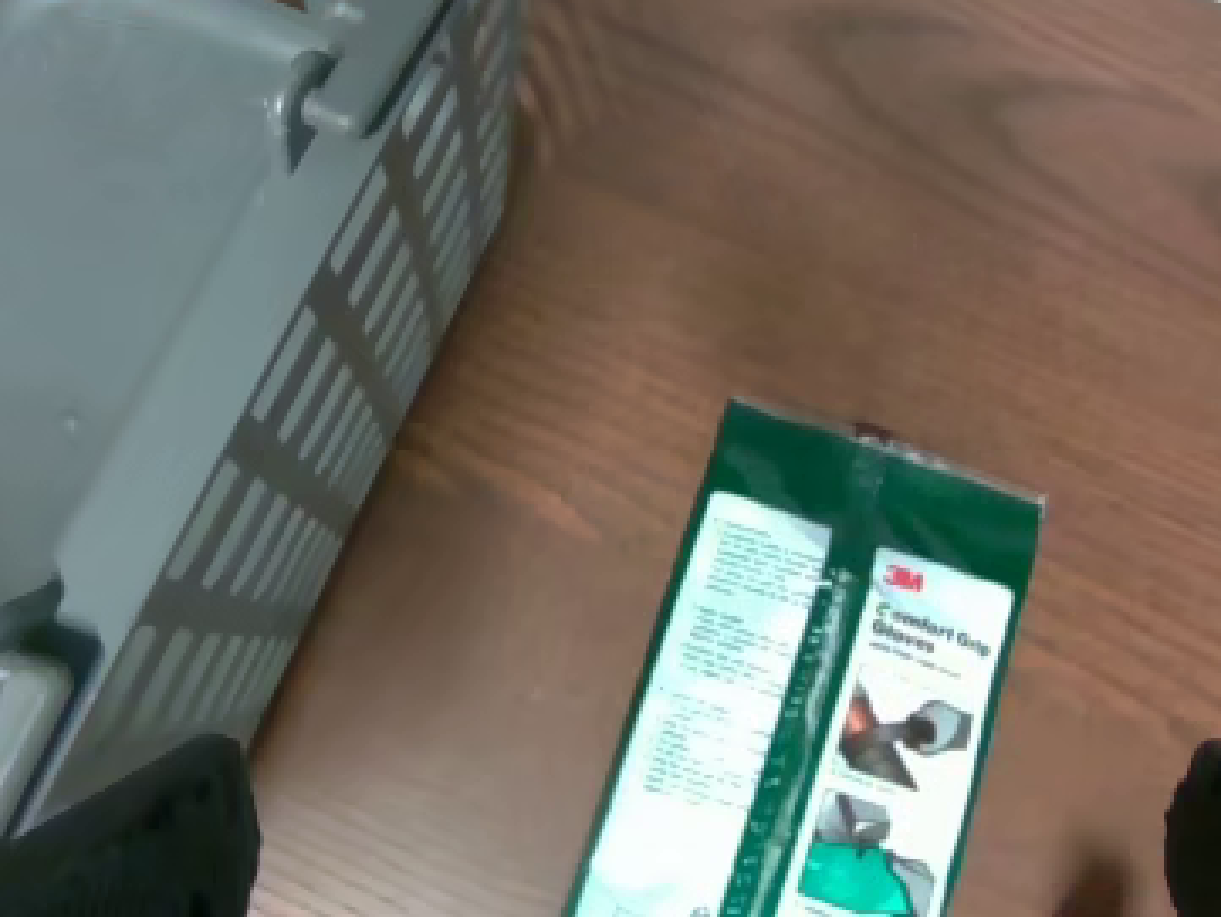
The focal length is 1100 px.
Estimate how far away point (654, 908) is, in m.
0.40
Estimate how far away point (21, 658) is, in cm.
15.4
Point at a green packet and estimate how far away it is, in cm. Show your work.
Location: (769, 878)
Opposite edges: (636, 705), (973, 807)
Apparent size = √((973 - 636)² + (807 - 705)²) = 352 px
Physical size ≈ 13.5 cm
Distance = focal length · physical size / apparent size = 1100 · 13.5 / 352 = 42.2 cm
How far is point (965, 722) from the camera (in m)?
0.43
